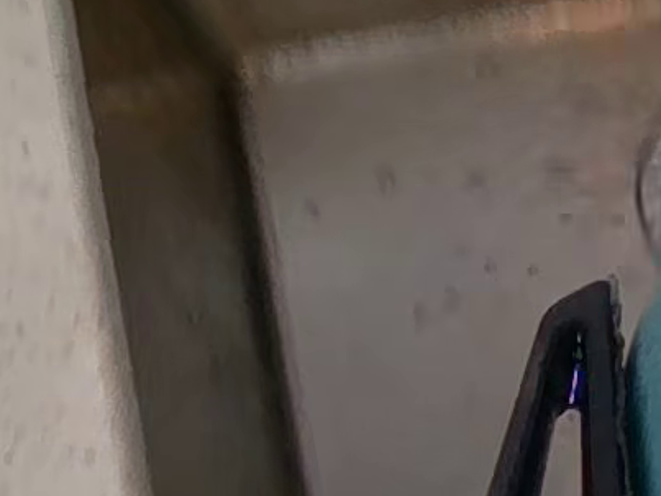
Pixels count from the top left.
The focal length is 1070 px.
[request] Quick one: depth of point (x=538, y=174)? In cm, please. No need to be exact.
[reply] 50 cm.
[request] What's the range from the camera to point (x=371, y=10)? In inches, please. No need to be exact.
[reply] 20 in.
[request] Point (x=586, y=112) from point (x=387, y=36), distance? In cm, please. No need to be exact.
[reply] My estimate is 10 cm.
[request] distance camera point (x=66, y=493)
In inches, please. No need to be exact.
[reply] About 11 in.
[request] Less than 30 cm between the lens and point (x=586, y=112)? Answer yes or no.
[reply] No
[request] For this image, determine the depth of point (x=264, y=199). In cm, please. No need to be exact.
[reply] 50 cm.
